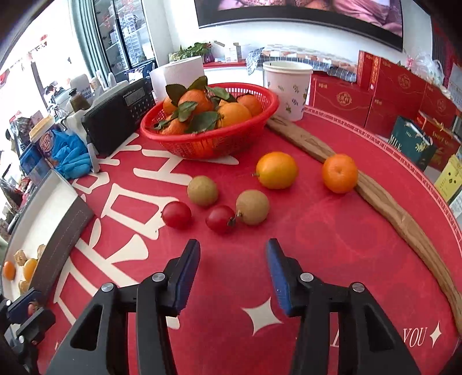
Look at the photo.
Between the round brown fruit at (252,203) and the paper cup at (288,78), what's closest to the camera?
The nearer one is the round brown fruit.

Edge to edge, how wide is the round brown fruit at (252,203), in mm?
I'd say 24 mm.

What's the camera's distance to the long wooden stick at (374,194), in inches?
5.1 in from the camera.

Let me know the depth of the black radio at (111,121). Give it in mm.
The black radio at (111,121) sits about 224 mm away.

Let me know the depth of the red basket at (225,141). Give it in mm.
Close to 159 mm.

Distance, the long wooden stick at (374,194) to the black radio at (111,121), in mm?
Roughly 368 mm in a straight line.

